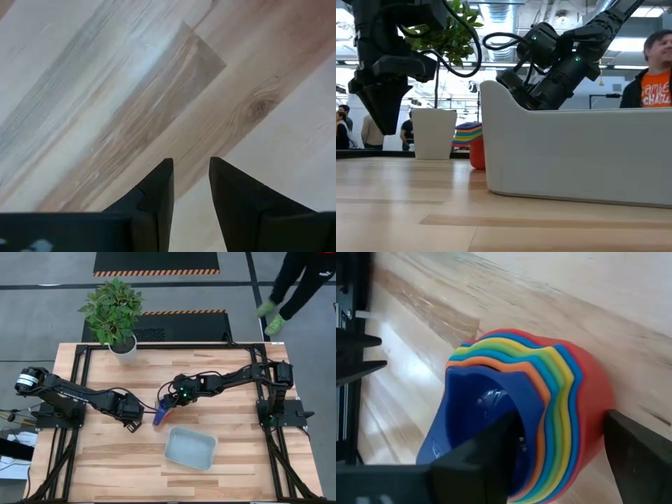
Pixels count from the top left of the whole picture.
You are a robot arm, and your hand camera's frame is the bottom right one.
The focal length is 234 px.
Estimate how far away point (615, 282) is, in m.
0.111
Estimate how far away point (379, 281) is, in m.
0.242
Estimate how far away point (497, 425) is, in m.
0.087
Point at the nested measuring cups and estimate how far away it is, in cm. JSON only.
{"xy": [543, 405], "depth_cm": 8.6}
